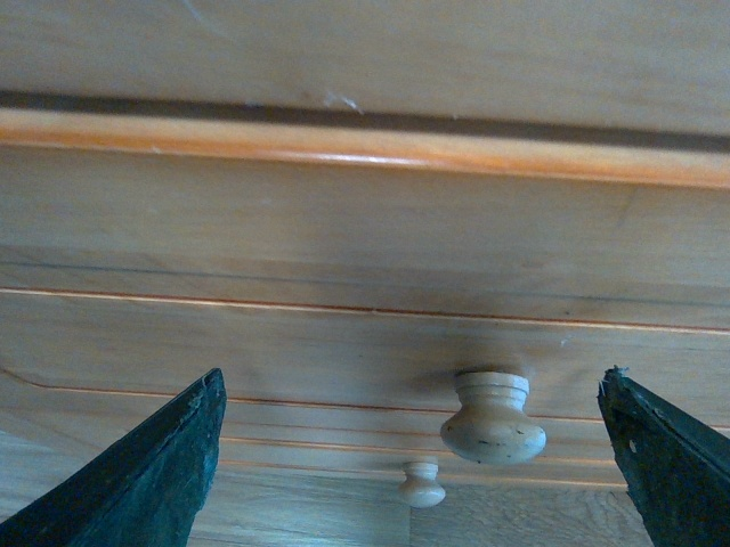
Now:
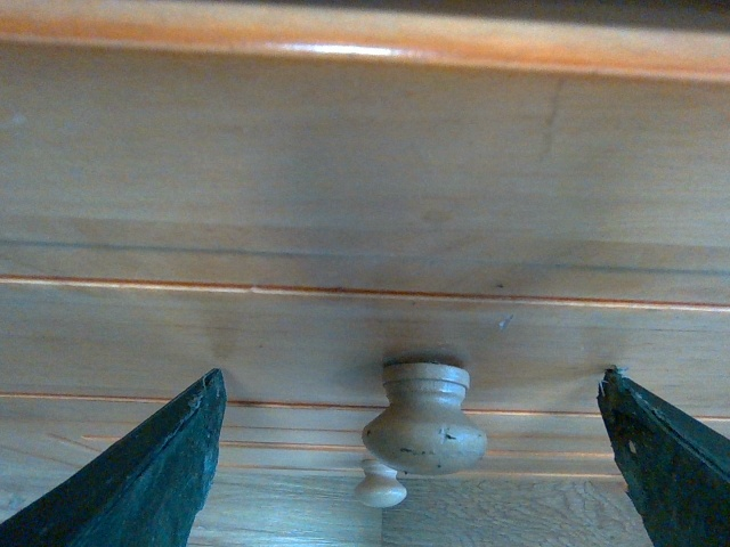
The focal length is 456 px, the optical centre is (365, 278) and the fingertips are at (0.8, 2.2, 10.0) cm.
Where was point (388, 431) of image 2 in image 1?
[467, 426]
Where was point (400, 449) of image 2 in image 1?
[478, 441]
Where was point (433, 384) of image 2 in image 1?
[501, 389]
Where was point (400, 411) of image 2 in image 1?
[475, 411]
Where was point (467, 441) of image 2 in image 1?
[532, 436]
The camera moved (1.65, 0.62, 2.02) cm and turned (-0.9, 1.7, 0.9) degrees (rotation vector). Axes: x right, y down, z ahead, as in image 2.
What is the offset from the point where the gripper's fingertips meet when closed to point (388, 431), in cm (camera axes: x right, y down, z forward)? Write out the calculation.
Same point in image 1: (467, 426)
Lens distortion: small
With the camera's turn undone = (467, 426) rotated by (0.9, -1.7, -0.9) degrees = (455, 416)
Parallax in x = 455 - 388 = 67 px
Pixels from centre = 455 - 365 = 90 px
Depth = (focal length * move right - pixels from centre * move ahead) / parallax = (456 * 1.65 - 90 * 2.02) / 67 = (752.4 - 181.8) / 67 = 570.6 / 67 = 8.5 cm
Right of the camera = (x - centre x) * depth / focal length = (388 - 365) * 8.5 / 456 = 0.4 cm
Down from the camera = (y - centre y) * depth / focal length = (431 - 278) * 8.5 / 456 = 2.9 cm
Offset = (right, down, depth) - fingertips = (0.4, 2.9, 8.5) - (0.8, 2.2, 10.0) = (-0.4, 0.7, -1.5) cm
Would the fingertips close on that exact spot? yes
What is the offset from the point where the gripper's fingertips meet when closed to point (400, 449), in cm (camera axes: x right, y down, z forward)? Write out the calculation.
Same point in image 1: (478, 441)
Lens distortion: small
With the camera's turn undone = (478, 441) rotated by (0.9, -1.7, -0.9) degrees = (466, 430)
Parallax in x = 466 - 400 = 66 px
Pixels from centre = 466 - 365 = 101 px
Depth = (focal length * move right - pixels from centre * move ahead) / parallax = (456 * 1.65 - 101 * 2.02) / 66 = (752.4 - 204.02) / 66 = 548.38 / 66 = 8.3 cm
Right of the camera = (x - centre x) * depth / focal length = (400 - 365) * 8.3 / 456 = 0.6 cm
Down from the camera = (y - centre y) * depth / focal length = (449 - 278) * 8.3 / 456 = 3.1 cm
Offset = (right, down, depth) - fingertips = (0.6, 3.1, 8.3) - (0.8, 2.2, 10.0) = (-0.2, 0.9, -1.7) cm
Would the fingertips close on that exact spot? yes
